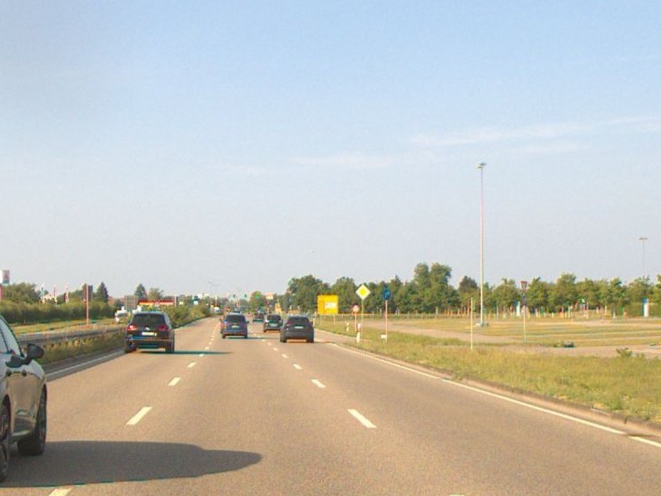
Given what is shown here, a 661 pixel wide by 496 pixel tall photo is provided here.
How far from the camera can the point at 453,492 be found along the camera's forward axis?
12855 millimetres

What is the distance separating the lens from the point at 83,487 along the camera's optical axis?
1269 cm

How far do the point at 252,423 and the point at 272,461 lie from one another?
5.32 metres

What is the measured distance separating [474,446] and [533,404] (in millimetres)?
9065

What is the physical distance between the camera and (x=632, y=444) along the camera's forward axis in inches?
714

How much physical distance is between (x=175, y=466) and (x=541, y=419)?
30.9ft

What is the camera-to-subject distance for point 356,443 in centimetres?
1755

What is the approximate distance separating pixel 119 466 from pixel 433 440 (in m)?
5.24

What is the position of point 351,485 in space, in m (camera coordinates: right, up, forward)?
(0.19, -2.11, 13.17)

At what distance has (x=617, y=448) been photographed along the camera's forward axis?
17.6 metres

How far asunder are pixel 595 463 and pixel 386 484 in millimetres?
3347

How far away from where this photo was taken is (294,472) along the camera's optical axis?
46.7ft

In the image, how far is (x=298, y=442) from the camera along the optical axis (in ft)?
57.8

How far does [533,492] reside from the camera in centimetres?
1300

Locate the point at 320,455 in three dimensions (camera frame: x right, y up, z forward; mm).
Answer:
(-119, -2240, 16028)

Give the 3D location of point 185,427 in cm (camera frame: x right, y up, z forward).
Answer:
(-204, -240, 1982)

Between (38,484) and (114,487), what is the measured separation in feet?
2.42

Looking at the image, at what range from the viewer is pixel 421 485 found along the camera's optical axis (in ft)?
43.5
